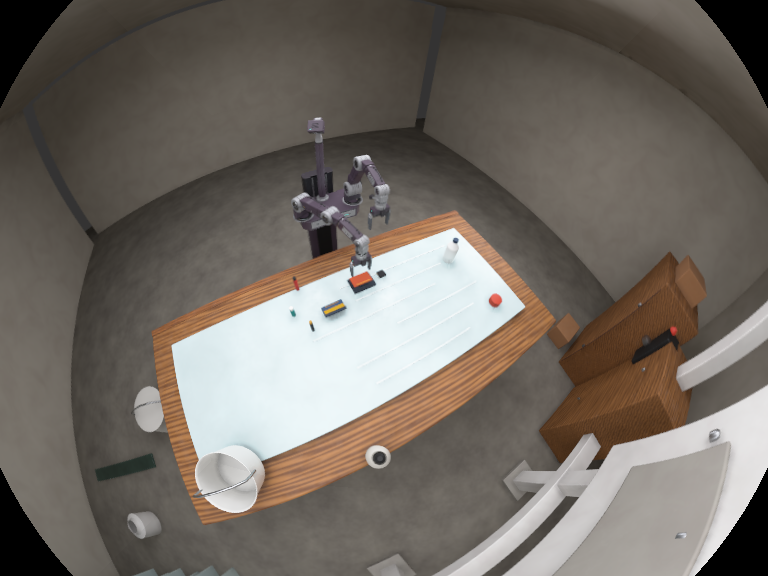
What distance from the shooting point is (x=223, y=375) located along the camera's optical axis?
48.49 inches

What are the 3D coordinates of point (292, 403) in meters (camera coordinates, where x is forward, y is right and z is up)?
(1.212, -0.489, -0.618)

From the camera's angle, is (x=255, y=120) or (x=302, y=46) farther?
(x=255, y=120)

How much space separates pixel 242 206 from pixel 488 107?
15.316 feet

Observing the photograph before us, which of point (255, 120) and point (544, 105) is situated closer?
point (544, 105)

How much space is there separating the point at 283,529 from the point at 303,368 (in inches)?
61.82

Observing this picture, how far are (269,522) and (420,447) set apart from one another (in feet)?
4.869

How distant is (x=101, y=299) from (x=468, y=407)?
512.5cm

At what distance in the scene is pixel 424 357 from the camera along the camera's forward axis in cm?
143.5

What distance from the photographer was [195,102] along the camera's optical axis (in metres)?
2.688

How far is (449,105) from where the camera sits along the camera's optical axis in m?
4.427

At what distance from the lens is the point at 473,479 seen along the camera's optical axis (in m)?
1.695

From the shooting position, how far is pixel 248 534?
1.200 meters

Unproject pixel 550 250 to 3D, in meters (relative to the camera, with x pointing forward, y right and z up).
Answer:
(3.461, 2.664, 0.600)

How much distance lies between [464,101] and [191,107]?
5179 mm

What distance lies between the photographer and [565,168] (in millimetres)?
3049

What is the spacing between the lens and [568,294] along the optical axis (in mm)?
2984

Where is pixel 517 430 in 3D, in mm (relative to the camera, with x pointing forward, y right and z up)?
(1958, 1283, -1369)

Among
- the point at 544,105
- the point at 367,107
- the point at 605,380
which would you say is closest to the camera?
the point at 605,380

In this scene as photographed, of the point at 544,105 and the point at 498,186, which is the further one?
the point at 498,186

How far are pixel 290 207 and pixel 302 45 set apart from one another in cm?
317.3

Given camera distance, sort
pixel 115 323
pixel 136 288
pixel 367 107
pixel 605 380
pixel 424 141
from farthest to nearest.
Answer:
pixel 424 141
pixel 367 107
pixel 136 288
pixel 115 323
pixel 605 380

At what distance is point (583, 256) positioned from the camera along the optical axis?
338.2 cm
